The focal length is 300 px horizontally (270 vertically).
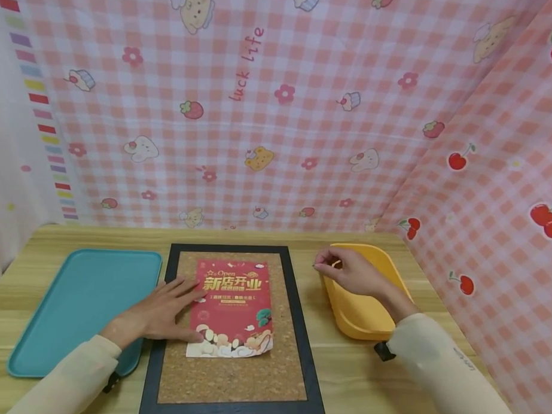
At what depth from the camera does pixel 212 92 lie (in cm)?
56.6

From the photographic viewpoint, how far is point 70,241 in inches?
27.28

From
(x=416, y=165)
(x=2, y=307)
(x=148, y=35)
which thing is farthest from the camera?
(x=416, y=165)

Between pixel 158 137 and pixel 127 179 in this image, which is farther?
pixel 127 179

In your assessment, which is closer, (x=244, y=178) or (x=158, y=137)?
(x=158, y=137)

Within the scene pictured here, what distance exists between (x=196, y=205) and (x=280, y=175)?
233mm

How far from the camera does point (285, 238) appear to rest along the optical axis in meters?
0.809

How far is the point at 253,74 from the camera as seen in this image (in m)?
0.565

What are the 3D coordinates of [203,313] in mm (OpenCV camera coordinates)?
(-148, 244, 601)

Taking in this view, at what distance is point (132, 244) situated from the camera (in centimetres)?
71.3

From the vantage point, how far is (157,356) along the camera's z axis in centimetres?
52.0

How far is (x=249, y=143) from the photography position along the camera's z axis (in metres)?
0.661

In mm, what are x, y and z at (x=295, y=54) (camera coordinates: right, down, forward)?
(34, -304, 547)

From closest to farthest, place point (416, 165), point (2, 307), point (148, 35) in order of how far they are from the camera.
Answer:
point (148, 35) → point (2, 307) → point (416, 165)

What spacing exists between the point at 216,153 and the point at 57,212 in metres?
0.460

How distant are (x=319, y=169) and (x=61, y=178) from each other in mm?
609

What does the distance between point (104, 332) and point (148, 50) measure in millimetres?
515

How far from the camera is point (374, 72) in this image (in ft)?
1.921

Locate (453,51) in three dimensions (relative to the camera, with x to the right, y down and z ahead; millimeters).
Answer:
(307, -302, 564)

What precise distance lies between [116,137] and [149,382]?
0.517 meters

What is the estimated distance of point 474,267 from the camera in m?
0.658

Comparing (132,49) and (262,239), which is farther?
(262,239)

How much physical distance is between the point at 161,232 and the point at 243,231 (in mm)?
217
